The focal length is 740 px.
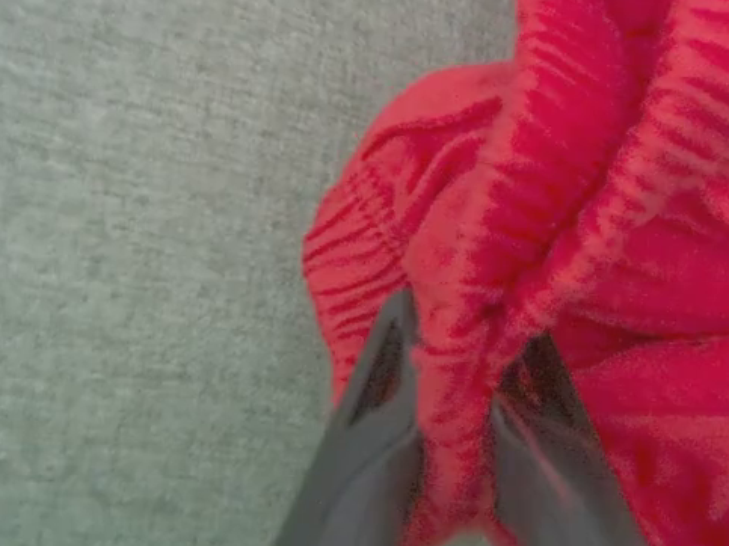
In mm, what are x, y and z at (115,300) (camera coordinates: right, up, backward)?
(-35, -4, -114)

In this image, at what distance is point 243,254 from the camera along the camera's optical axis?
0.119m

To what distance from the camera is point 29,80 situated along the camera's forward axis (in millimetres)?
112

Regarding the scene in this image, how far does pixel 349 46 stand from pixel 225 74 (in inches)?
0.83

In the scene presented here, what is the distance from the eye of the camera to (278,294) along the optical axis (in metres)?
0.120

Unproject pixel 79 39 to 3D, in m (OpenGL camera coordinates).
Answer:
(-0.041, 0.034, -0.114)

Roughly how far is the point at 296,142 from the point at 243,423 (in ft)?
0.144

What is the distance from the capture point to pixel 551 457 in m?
0.072

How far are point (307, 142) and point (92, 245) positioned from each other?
0.035 meters

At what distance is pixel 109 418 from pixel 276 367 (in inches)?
0.94

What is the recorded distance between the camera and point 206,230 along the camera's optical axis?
0.386 feet

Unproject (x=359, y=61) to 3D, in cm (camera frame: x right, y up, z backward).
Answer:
(-0.1, 3.6, -12.6)

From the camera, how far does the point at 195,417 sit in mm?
118

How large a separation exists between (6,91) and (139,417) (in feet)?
0.163

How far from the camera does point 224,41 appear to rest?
0.394ft

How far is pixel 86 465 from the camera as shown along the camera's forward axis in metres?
0.114

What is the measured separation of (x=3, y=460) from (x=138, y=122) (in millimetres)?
50

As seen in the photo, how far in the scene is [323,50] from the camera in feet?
0.409
